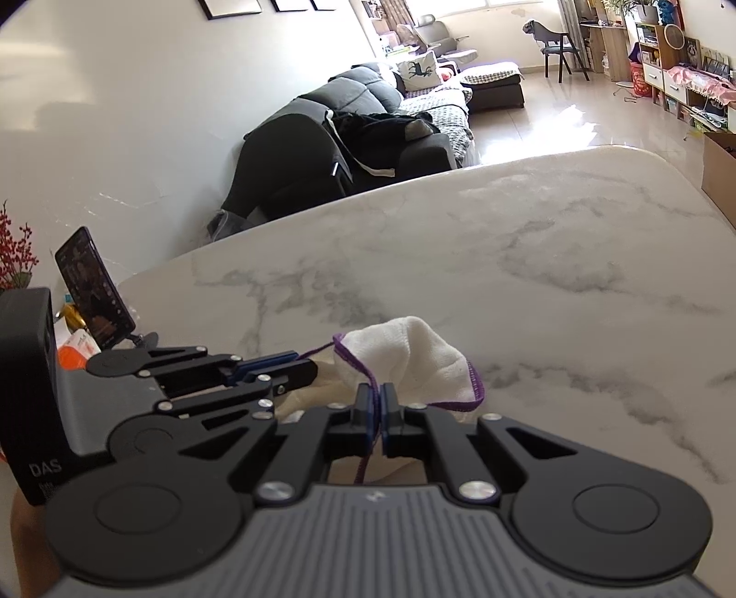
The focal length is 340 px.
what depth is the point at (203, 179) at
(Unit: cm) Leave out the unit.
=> 108.5
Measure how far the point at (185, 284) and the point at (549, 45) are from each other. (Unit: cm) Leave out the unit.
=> 440.4
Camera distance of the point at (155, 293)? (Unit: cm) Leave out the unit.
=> 56.0
